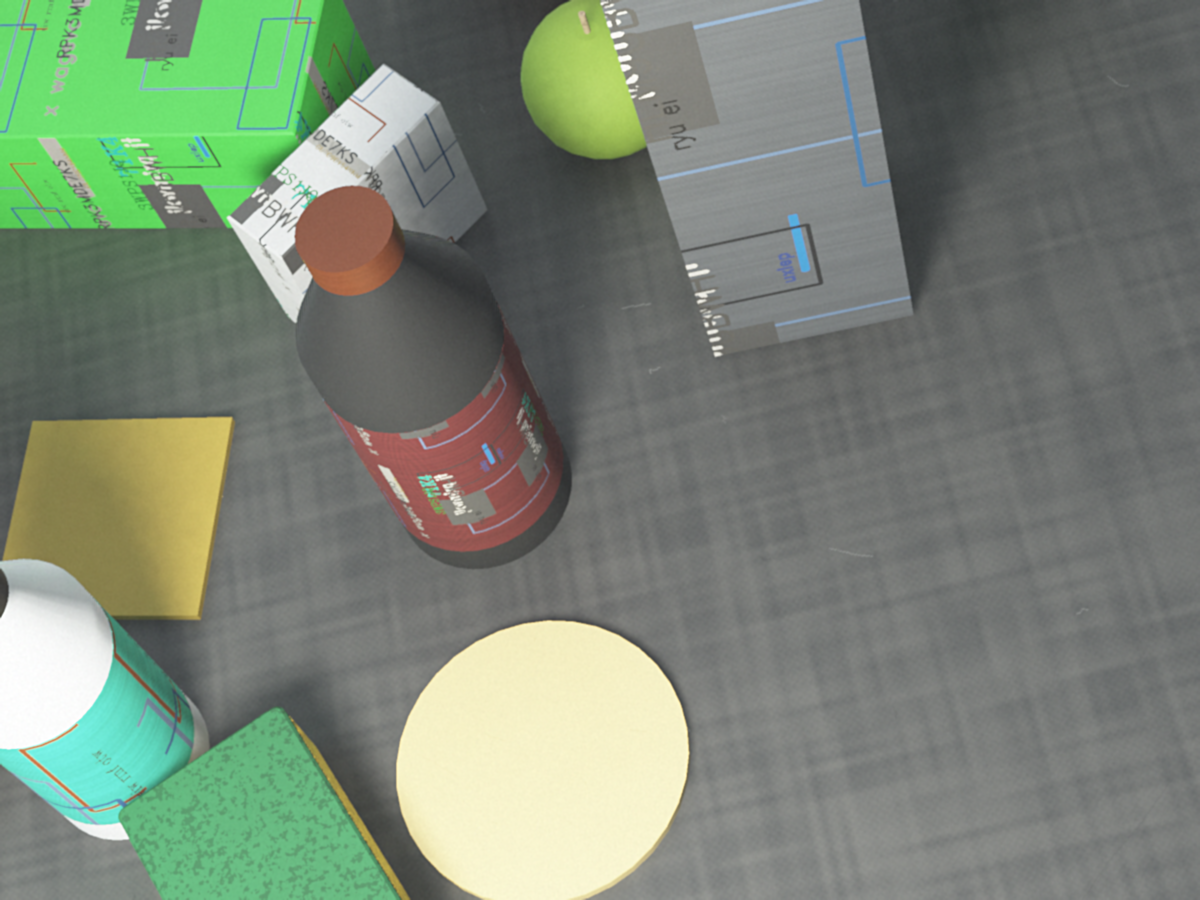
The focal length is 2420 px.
[request] how far apart the coaster @ (543, 763) and the bottle @ (427, 383)
Reply in plain English.
[reply] roughly 143 mm
[request] how far apart point (155, 263) and the tile @ (125, 509)
Reply in plain English.
[reply] roughly 107 mm
[request] how far apart point (517, 498) and point (542, 43)
Reply in plain English.
[reply] roughly 176 mm
[request] how far apart point (277, 871) and point (995, 325)
Reply in plain English.
[reply] roughly 307 mm
[request] how far apart point (234, 871) and point (175, 4)
Reply in plain English.
[reply] roughly 332 mm
[request] Estimate the camera's range to the coaster @ (543, 763). Reply in plain English.
[reply] About 794 mm.
